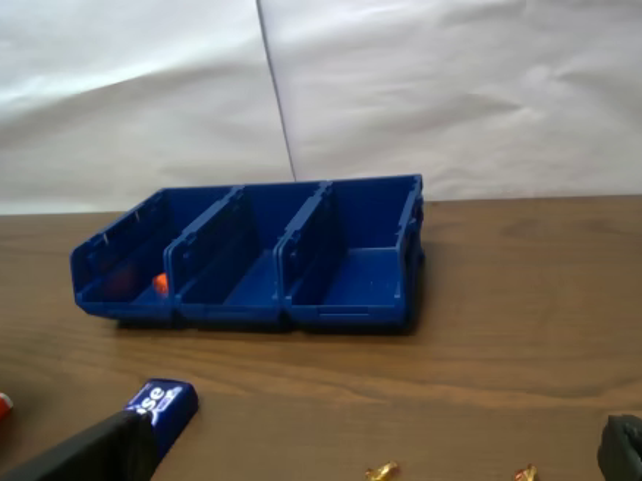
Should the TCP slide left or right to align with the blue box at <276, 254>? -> Left for the blue box at <276, 254>.
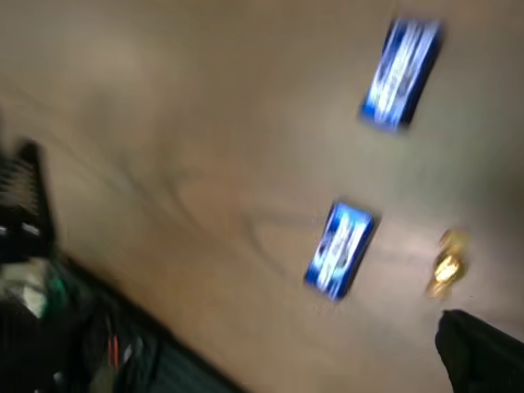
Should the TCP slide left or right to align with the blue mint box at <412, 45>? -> Right for the blue mint box at <412, 45>.
